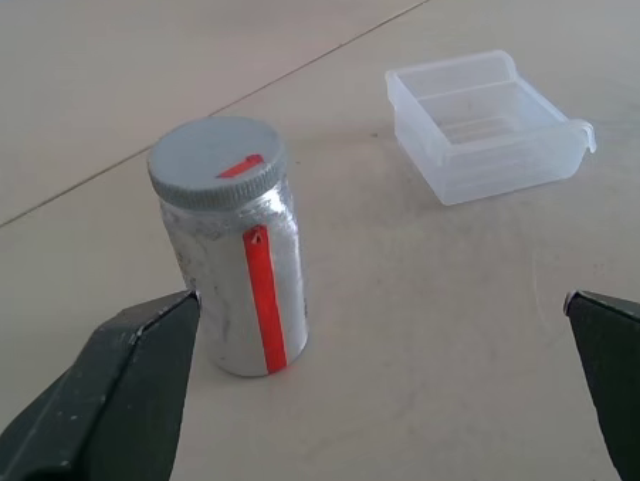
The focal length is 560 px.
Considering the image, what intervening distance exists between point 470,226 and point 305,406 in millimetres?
139

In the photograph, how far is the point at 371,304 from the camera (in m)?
0.267

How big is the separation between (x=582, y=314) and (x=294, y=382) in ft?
0.519

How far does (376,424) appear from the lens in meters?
0.218

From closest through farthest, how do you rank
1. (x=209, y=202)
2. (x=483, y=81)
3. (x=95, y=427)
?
(x=95, y=427), (x=209, y=202), (x=483, y=81)

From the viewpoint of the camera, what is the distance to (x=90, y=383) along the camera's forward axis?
0.066 metres

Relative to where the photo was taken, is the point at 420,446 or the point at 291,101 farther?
the point at 291,101

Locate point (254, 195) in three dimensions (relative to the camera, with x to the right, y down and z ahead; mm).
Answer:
(-22, -15, 195)

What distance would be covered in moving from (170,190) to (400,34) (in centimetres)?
36.0

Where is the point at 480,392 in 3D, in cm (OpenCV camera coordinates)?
(6.6, 6.3, 22.5)

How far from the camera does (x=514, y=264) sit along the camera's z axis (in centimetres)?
28.1

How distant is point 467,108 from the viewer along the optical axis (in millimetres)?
384

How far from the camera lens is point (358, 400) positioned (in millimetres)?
227

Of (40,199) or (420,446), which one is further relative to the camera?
(40,199)

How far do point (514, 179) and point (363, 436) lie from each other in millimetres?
183

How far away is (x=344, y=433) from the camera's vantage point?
0.216 meters

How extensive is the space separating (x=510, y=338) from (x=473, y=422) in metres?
0.049

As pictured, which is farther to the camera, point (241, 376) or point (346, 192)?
point (346, 192)

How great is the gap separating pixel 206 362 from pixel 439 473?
0.367 feet

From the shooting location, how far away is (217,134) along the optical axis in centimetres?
20.9

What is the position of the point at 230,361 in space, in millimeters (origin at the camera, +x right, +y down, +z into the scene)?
(-38, 52, 237)

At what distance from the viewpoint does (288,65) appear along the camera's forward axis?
1.506 ft

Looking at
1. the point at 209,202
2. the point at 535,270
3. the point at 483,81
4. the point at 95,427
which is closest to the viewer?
the point at 95,427
